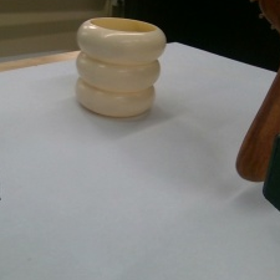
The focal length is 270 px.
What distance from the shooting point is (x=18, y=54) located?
4.869 ft

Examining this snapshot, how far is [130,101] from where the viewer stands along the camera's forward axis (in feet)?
1.04

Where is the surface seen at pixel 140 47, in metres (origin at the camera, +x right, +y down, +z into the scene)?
(-0.001, -0.096, 0.285)

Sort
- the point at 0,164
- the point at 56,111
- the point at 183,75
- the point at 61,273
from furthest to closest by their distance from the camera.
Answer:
the point at 183,75 > the point at 56,111 > the point at 0,164 > the point at 61,273

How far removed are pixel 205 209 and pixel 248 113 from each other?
0.707 feet

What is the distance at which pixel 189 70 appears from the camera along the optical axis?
52.5cm

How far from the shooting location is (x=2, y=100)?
32.9 centimetres

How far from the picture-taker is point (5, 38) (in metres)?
1.40

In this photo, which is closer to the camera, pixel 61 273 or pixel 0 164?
pixel 61 273

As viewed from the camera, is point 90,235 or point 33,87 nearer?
point 90,235

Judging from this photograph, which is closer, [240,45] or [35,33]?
[240,45]

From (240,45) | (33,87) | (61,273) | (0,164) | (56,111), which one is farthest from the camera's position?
(240,45)

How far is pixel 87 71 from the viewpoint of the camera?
0.31 m

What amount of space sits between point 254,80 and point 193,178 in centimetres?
32.8

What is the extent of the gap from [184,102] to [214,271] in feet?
0.84

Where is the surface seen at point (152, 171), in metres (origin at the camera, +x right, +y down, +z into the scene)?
(0.011, 0.029, 0.258)

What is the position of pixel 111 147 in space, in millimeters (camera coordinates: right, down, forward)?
(-30, 8, 279)

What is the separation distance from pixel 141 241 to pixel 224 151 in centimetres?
15.9

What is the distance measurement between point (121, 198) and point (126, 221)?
0.02m

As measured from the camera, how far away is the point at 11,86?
368 millimetres

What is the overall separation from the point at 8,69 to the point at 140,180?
14.39 inches

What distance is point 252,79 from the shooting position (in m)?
0.52

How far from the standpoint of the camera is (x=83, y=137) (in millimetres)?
288
